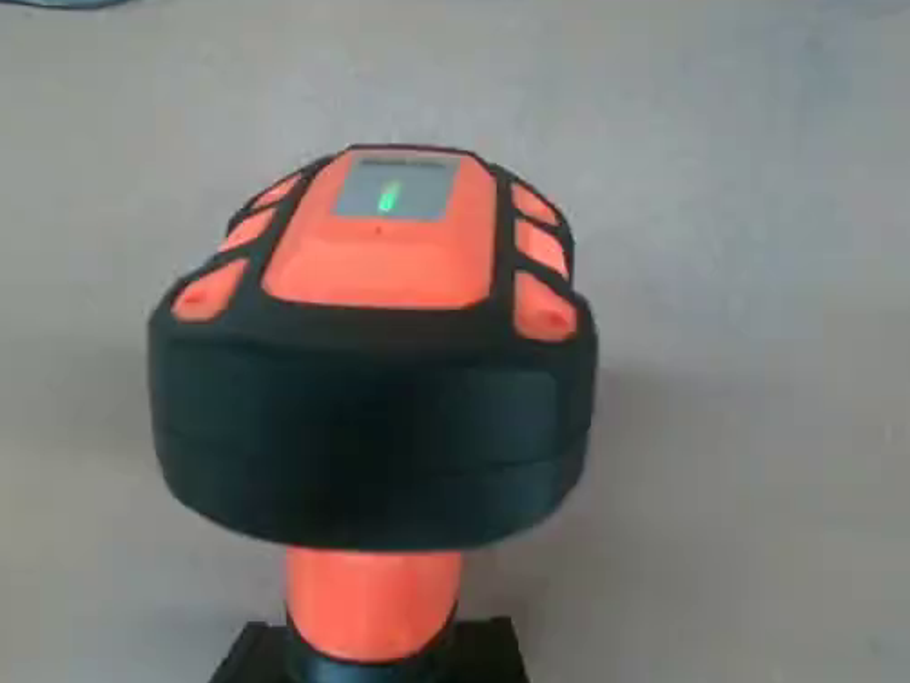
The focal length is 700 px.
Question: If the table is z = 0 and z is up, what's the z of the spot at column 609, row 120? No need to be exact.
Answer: 0 cm

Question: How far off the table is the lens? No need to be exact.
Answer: 18 cm

